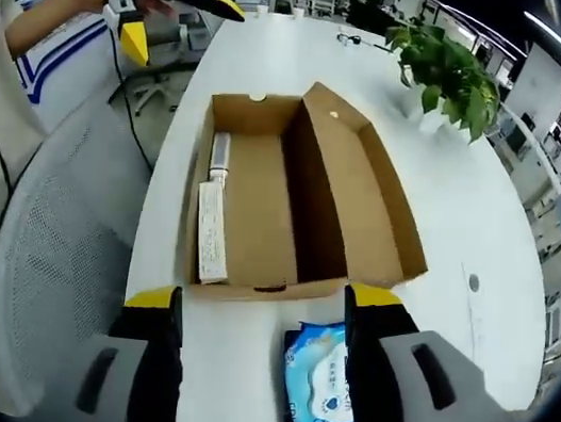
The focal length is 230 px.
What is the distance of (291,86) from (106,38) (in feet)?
6.652

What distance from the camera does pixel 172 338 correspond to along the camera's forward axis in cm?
7.3

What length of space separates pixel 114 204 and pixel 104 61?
201.9cm

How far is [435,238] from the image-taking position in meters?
0.346

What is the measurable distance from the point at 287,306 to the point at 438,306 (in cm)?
25.7

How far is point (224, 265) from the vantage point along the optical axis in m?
0.214

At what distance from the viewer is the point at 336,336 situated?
0.705 ft

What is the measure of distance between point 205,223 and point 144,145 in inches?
56.92

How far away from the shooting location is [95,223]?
0.238 m

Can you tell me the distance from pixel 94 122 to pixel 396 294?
50.6cm

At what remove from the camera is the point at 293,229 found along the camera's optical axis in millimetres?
314

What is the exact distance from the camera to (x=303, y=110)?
33.1 cm

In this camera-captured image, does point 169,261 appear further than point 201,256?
Yes

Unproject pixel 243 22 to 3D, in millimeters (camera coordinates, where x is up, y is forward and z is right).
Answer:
(965, 847, -173)

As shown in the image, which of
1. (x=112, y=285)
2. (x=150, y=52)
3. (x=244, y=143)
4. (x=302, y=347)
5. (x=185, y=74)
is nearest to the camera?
(x=302, y=347)

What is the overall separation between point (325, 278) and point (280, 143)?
25.6 cm

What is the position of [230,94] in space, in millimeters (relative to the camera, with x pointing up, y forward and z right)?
(185, 317, -78)

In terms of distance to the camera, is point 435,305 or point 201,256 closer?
point 201,256

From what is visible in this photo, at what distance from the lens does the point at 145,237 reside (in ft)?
0.901

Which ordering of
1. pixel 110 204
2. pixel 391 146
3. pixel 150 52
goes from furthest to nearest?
1. pixel 150 52
2. pixel 391 146
3. pixel 110 204

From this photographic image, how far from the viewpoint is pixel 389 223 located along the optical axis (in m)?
0.322

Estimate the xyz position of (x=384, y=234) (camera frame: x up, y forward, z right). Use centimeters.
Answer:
(-3.7, 29.7, 15.0)

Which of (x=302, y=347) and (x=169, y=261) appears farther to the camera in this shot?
(x=169, y=261)
